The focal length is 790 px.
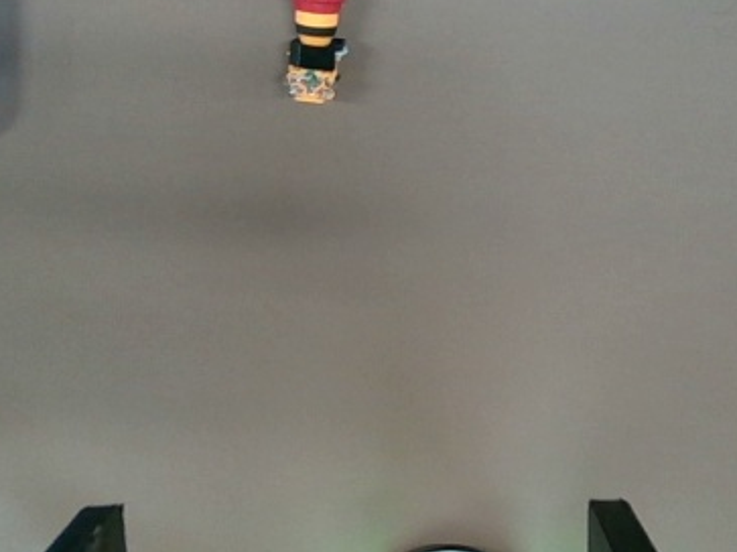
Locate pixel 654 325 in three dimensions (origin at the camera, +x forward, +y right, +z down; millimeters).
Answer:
(621, 229, 40)

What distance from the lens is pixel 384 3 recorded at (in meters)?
0.539

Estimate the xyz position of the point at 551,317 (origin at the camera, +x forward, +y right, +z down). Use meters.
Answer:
(0.626, 0.147, 0.033)

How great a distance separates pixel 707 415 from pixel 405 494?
26.9cm

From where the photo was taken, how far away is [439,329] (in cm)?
63.9

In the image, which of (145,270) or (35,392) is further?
(35,392)

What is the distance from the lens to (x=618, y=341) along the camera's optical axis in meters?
0.630

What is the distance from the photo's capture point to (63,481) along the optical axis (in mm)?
734

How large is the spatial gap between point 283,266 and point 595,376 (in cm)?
27.0

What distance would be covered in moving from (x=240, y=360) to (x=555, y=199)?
28.9 centimetres

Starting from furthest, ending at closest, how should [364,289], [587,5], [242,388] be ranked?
[242,388], [364,289], [587,5]

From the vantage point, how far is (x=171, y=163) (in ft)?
1.972

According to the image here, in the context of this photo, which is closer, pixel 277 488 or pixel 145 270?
pixel 145 270

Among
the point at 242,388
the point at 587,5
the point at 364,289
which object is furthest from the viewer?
the point at 242,388

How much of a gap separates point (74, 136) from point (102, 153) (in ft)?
0.078

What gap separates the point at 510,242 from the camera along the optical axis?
23.76 inches

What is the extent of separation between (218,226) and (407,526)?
0.322 metres

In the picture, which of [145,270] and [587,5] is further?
[145,270]

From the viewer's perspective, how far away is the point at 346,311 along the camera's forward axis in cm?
64.0

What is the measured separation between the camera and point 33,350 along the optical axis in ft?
2.232

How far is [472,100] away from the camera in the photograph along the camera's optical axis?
561 millimetres

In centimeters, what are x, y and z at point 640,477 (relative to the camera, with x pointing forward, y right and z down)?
(68.0, 23.7, 17.5)
